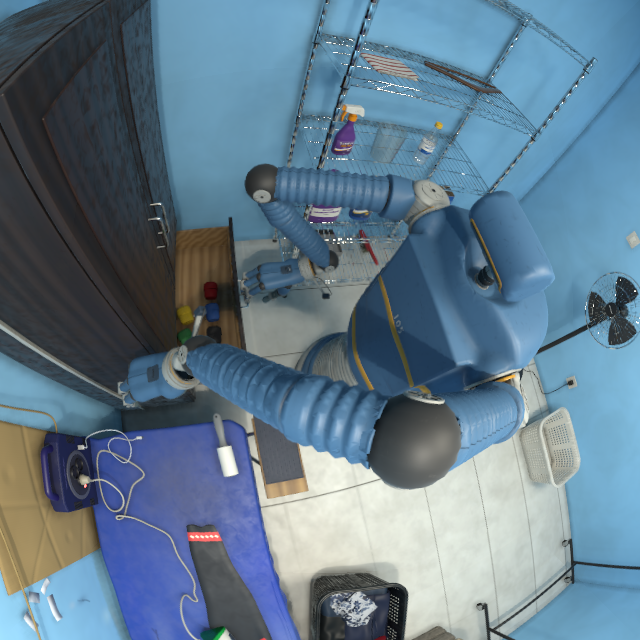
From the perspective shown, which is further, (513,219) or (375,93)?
(375,93)

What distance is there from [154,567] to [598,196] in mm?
2999

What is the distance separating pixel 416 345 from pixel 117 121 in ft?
2.817

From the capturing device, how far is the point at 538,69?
1.016 metres

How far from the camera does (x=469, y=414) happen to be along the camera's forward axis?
351mm

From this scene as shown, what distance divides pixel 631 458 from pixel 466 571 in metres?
1.338

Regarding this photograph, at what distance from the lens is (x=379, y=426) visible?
31.1 cm

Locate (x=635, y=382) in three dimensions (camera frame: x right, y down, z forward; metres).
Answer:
(2.001, 0.396, 1.315)

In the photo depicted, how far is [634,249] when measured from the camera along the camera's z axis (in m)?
1.264

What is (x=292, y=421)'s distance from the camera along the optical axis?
1.138 ft

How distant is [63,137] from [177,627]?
140.7 centimetres

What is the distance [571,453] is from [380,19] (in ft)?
9.591

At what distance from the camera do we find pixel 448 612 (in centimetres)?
131.1

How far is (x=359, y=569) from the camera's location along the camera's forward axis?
1.378 m

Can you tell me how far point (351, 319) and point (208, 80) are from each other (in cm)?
110.7

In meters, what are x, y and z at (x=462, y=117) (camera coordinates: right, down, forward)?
(0.751, -1.068, 1.350)

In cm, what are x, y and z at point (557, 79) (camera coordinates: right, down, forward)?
(128.8, -130.4, 105.3)

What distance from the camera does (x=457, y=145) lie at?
1.545 metres

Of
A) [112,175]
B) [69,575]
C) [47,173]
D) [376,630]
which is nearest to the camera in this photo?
[47,173]

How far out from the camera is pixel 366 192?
0.775 m

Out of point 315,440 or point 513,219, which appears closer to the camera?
point 315,440

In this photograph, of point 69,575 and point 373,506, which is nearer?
point 69,575

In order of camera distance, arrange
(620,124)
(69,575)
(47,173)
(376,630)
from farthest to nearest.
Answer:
(620,124) → (376,630) → (69,575) → (47,173)
